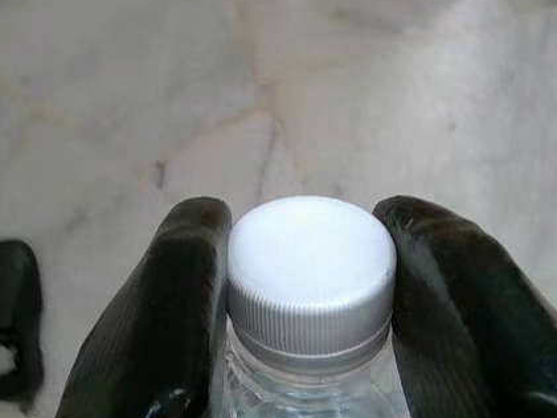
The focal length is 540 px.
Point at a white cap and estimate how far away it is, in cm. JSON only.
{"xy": [311, 258], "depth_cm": 8.4}
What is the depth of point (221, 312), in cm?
7.5
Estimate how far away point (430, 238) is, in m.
0.075
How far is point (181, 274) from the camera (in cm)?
6.8
